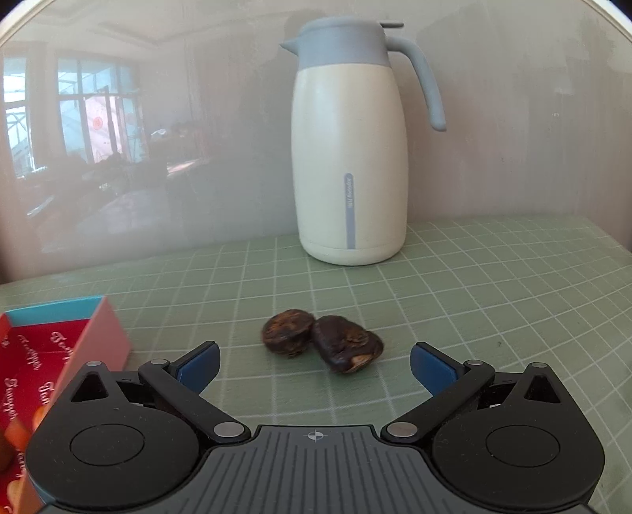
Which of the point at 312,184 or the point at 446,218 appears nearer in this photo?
the point at 312,184

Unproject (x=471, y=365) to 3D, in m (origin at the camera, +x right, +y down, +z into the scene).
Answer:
(0.054, 0.032, 0.089)

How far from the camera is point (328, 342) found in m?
0.18

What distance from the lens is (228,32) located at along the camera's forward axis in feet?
0.92

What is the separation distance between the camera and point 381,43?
0.726 feet

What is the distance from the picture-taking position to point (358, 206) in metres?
0.28

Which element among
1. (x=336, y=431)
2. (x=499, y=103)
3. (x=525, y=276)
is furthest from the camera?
(x=499, y=103)

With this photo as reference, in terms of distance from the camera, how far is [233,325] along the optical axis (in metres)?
0.25

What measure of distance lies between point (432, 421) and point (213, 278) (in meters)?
0.29

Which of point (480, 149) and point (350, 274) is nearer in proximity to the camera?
point (350, 274)

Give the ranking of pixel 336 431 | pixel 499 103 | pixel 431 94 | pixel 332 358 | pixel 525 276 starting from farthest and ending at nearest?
pixel 499 103, pixel 525 276, pixel 431 94, pixel 332 358, pixel 336 431

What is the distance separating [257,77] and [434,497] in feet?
1.36

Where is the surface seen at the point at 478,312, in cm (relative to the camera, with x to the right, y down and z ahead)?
(14.2, 3.4, 23.0)

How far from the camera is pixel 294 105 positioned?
0.875 feet

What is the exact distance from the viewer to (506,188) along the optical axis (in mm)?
406

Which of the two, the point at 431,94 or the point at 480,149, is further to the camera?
the point at 480,149

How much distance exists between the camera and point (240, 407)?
17.4cm

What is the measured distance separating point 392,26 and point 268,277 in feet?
1.00

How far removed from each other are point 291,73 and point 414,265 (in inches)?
11.18

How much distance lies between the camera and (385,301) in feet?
0.85

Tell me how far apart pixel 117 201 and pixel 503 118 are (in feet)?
2.03

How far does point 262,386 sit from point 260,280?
0.455ft

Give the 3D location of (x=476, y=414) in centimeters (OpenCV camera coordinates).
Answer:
(4.1, 3.6, 6.1)
